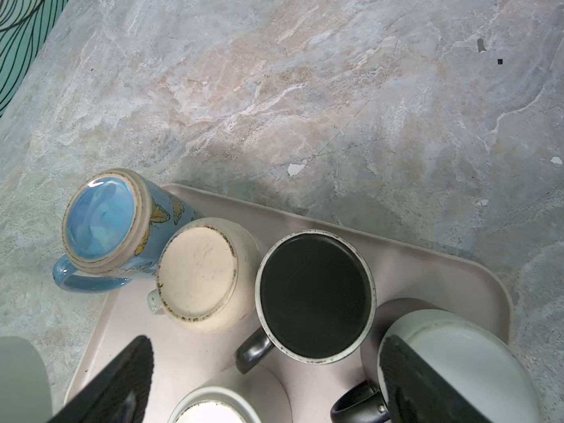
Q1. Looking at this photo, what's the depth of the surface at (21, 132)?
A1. ~43 cm.

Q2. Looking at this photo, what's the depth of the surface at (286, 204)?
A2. ~31 cm.

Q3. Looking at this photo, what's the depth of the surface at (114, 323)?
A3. ~31 cm.

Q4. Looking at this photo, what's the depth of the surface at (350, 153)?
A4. ~31 cm.

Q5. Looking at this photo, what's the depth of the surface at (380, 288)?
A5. ~27 cm.

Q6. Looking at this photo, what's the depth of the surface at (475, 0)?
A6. ~33 cm.

